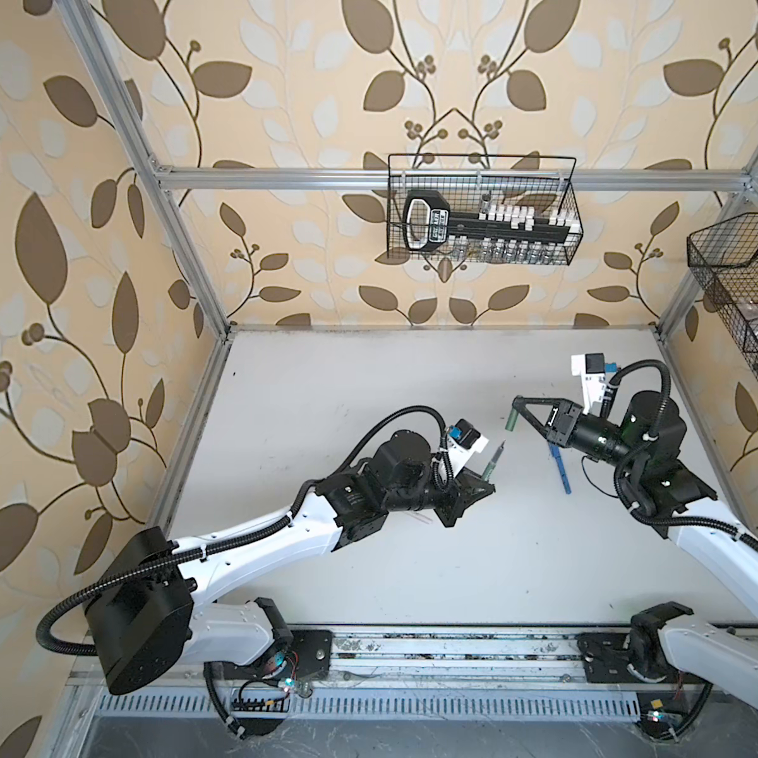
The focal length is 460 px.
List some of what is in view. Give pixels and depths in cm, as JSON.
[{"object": "back wire basket", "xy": [484, 223], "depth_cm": 84.0}, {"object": "black tool with sockets", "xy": [502, 232], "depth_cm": 84.3}]
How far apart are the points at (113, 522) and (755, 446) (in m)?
1.248
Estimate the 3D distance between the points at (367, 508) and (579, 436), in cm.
31.3
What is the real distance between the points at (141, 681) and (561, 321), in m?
1.124
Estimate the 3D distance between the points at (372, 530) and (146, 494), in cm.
61.0
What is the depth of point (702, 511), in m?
0.548
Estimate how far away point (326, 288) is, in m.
1.163
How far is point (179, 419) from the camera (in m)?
1.070
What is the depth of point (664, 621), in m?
0.646
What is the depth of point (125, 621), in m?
0.435
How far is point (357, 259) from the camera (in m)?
1.105
